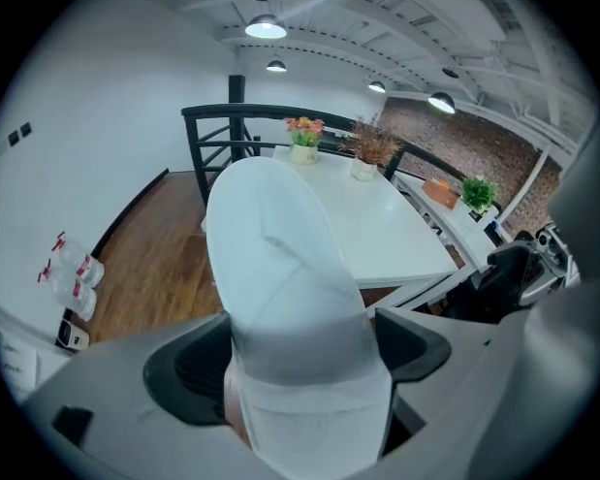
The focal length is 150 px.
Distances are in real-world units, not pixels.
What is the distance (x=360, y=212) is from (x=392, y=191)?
1.067 feet

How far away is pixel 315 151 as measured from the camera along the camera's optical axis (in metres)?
0.61

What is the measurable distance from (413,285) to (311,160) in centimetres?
67.5

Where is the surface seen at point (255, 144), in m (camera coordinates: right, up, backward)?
(-0.290, 0.624, -0.830)

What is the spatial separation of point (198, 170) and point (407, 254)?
52.95 inches

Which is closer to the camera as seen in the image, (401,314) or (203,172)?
(401,314)

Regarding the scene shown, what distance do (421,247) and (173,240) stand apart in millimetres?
1783

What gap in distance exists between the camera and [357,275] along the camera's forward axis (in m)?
0.30

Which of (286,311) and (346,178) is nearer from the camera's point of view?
(286,311)

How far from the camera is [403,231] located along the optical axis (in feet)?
1.39

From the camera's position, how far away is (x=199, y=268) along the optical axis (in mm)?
1060

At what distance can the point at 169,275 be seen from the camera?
3.105 feet

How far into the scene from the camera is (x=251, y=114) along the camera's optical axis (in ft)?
2.26

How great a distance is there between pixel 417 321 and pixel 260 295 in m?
0.10

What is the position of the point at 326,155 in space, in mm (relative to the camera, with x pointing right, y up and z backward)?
(154, 501, -791)

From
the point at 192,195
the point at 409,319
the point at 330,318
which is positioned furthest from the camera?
the point at 192,195

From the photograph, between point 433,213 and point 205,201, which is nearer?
point 433,213

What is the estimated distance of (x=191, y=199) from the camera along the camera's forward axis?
1601 millimetres

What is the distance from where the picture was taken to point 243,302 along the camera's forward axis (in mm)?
96

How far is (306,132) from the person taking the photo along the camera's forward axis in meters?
0.53

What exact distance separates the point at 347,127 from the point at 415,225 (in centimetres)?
74.1

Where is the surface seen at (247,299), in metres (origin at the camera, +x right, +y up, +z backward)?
(-0.037, -0.042, -0.097)

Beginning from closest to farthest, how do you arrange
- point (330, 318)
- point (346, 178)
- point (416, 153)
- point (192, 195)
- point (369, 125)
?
point (330, 318) → point (369, 125) → point (346, 178) → point (416, 153) → point (192, 195)
